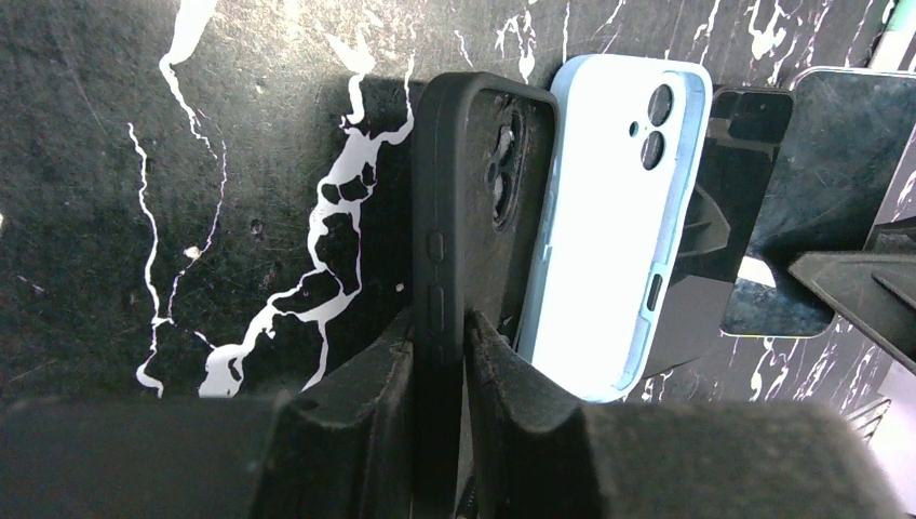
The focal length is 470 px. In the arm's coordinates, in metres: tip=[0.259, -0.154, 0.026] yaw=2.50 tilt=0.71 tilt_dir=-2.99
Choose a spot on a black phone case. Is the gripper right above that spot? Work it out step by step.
Black phone case: pixel (485, 134)
Where the gripper would land: (425, 305)
Gap right in the picture ≈ 0.013 m
Gap up in the picture ≈ 0.057 m
Picture right, in the arm's axes = (cos(yaw), sin(yaw)) = (cos(2.50), sin(2.50)) = (-0.801, 0.598)
Picture up, in the arm's axes = (-sin(yaw), cos(yaw)) = (-0.598, -0.801)
Move = gap right × picture right + gap up × picture up = 0.013 × (-0.801, 0.598) + 0.057 × (-0.598, -0.801) = (-0.044, -0.038) m
Goal = tip + move = (0.259, -0.154) + (-0.044, -0.038) = (0.215, -0.192) m
Length of the move = √((-0.044)² + (-0.038)²) = 0.058 m
Lined up (within 0.02 m)? 0.058 ≥ 0.02, so no
